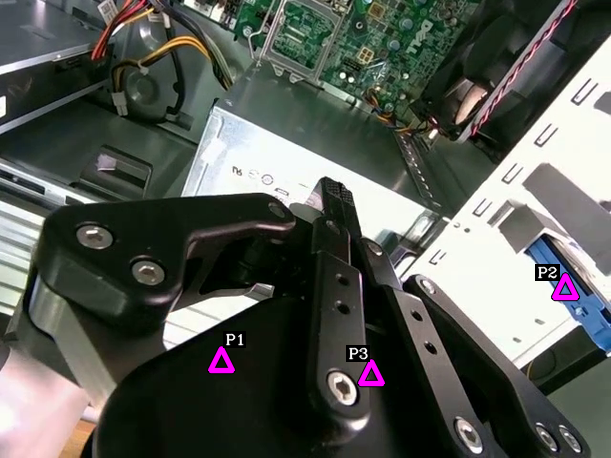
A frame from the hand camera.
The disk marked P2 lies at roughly 0.315m from the camera.
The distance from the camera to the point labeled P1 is 0.068m.
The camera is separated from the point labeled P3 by 0.080m.
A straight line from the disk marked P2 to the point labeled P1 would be 0.342m long.
